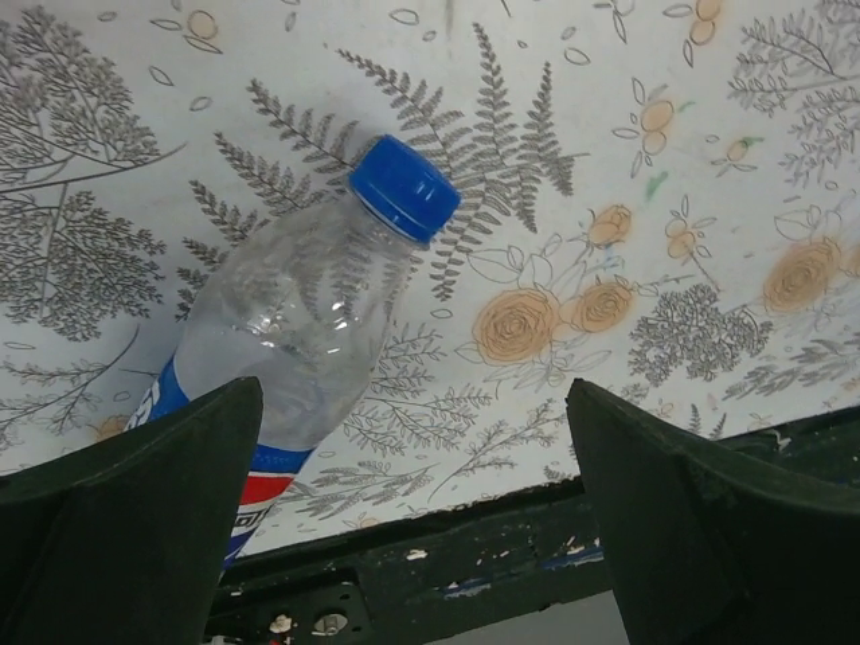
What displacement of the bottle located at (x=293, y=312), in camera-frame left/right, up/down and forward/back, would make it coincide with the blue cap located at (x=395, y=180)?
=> right 32 millimeters, up 35 millimeters, back 19 millimeters
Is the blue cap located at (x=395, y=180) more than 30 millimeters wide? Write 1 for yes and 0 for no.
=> 0
